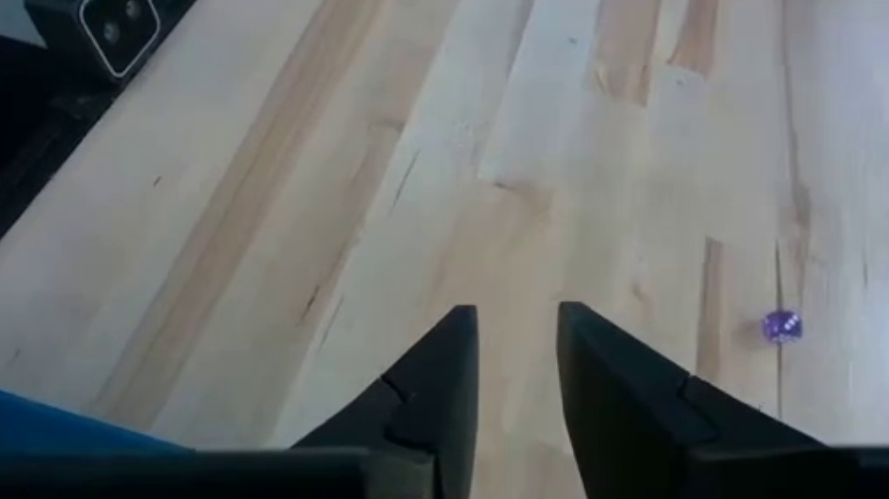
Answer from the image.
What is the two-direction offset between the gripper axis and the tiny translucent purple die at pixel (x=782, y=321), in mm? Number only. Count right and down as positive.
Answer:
[146, 86]
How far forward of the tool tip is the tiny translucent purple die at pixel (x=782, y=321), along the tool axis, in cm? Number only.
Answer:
16.2
